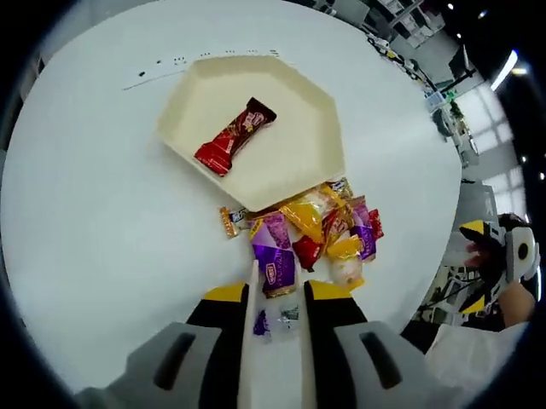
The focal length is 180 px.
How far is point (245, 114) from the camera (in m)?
0.171
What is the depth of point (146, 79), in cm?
15.1
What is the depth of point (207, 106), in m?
0.172
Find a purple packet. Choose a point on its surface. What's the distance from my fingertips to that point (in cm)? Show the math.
Where the fingertips would meet: at (273, 273), depth ≈ 12.4 cm
Purple packet: at (270, 239), depth ≈ 15.5 cm
Forward = object depth - fingertip depth = 15.5 - 12.4 = 3.1 cm
Right of the fingertips ≈ -0.3 cm
Down from the fingertips ≈ -2.0 cm
Total distance = √(forward² + right² + down²) = √(3.1² + (-0.3)² + (-2.0)²) = 3.7 cm
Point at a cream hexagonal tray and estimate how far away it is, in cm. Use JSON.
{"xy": [294, 153], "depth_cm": 20.0}
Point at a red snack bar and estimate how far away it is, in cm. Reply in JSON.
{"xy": [215, 153], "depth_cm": 15.5}
